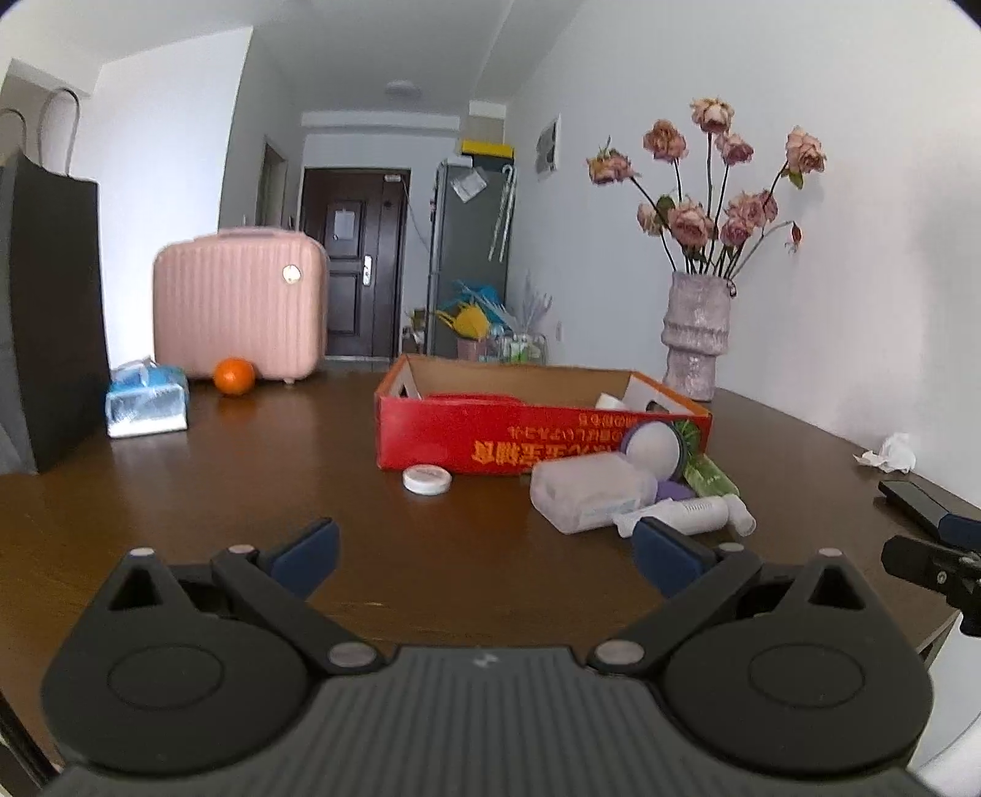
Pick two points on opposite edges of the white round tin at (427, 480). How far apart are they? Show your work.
Physical size ≈ 4.1 cm
Endpoints: (402, 480), (451, 480)
Apparent size = 451 - 402 = 49 px
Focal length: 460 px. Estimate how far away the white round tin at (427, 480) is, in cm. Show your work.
Distance = focal length · physical size / apparent size = 460 · 4.1 / 49 = 38.5 cm
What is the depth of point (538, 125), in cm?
248.1
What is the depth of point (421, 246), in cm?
469.4
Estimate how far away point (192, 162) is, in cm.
215.0
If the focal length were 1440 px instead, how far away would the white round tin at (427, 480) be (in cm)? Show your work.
Distance = focal length · physical size / apparent size = 1440 · 4.1 / 49 = 120.5 cm
